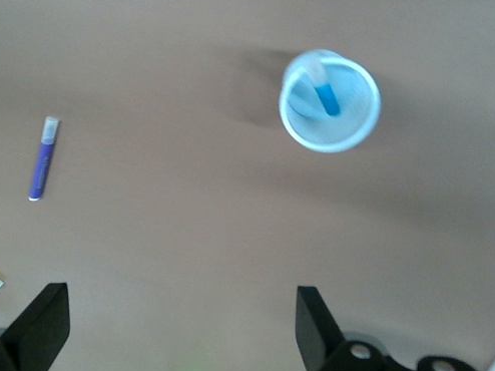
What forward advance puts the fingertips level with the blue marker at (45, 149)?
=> about 36.8 centimeters
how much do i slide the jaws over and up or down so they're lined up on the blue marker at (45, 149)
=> left by 21.1 centimeters, then up by 2.3 centimeters
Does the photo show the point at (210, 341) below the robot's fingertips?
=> yes
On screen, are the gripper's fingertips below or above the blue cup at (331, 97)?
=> below
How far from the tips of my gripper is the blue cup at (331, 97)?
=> about 29.2 centimeters
